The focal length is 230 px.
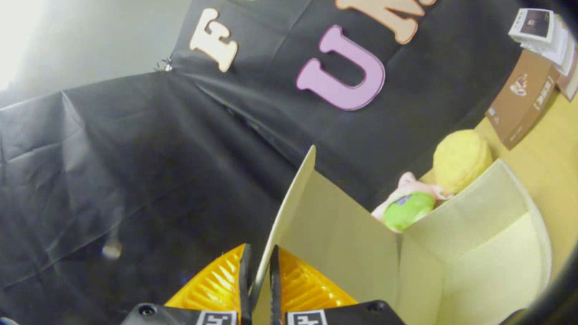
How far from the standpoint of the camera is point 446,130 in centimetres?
76.3

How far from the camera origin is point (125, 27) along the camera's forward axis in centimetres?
84.1

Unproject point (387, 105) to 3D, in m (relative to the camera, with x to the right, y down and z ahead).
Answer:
(0.388, -0.249, 0.836)

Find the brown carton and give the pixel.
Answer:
(523, 99)

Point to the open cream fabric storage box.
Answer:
(480,261)

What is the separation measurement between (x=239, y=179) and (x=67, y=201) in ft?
1.85

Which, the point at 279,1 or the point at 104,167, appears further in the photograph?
the point at 279,1

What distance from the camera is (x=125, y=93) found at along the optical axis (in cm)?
79.4

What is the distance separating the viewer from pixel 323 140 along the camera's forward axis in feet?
3.38

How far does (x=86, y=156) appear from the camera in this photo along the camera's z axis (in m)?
0.51

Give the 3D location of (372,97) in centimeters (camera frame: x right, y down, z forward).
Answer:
(33.1, -28.3, 84.9)

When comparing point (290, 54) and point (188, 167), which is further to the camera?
point (290, 54)

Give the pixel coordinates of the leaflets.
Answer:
(542, 31)

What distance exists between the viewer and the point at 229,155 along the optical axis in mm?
863

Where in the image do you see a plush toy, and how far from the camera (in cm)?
(429,188), 52.0 cm

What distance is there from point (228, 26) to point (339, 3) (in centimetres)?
55.8

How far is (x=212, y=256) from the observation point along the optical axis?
1.742 ft

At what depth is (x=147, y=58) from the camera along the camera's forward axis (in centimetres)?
110.4

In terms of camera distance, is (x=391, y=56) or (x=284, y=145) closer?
(x=391, y=56)

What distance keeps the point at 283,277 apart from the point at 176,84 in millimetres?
1225

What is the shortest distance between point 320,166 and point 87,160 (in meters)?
0.93
